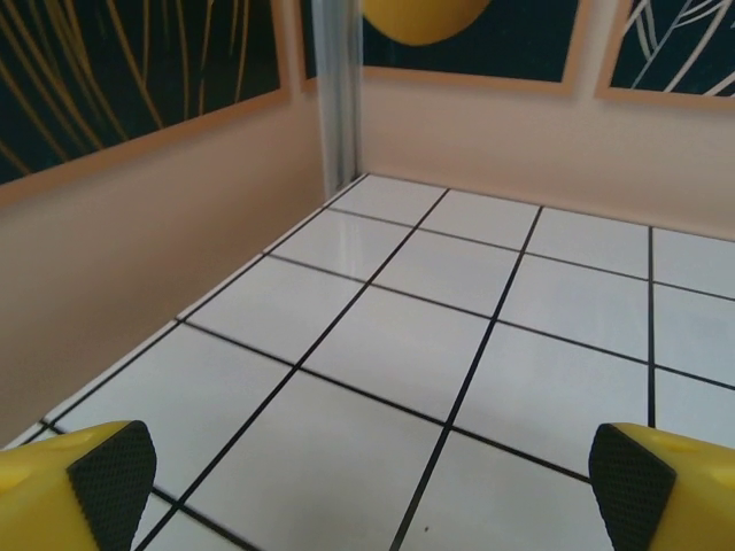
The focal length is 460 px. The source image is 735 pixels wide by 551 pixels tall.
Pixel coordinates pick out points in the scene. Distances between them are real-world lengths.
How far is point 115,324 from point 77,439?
28.2 cm

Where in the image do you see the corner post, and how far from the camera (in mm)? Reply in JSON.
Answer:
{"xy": [334, 92], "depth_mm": 504}

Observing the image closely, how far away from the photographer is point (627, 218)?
1.498 ft

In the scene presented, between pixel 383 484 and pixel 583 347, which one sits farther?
pixel 583 347

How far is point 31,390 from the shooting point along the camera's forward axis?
286mm

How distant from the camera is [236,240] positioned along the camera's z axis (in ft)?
1.415

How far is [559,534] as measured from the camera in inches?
7.89

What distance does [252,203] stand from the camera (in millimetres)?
440

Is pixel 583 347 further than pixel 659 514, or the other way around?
pixel 583 347

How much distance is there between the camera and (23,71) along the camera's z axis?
0.826 feet

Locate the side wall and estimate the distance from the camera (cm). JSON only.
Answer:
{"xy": [138, 230], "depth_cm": 33.4}

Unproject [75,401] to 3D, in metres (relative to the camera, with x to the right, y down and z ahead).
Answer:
(-0.173, 0.073, 0.268)

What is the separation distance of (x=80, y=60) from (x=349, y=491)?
297mm

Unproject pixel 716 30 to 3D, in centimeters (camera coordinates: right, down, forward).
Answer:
(28.3, -20.0, 36.4)

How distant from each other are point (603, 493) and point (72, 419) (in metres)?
0.273

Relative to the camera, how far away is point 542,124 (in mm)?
455

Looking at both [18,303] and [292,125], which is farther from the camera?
[292,125]

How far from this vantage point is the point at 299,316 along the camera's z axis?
33.0cm

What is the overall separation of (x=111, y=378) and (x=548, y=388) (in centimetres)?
26.8
